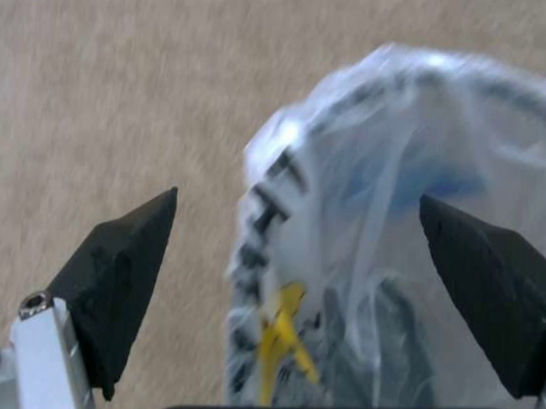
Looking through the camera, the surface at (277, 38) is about 21 inches away.
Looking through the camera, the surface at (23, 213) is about 17 inches away.
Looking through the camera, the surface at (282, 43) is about 20 inches away.
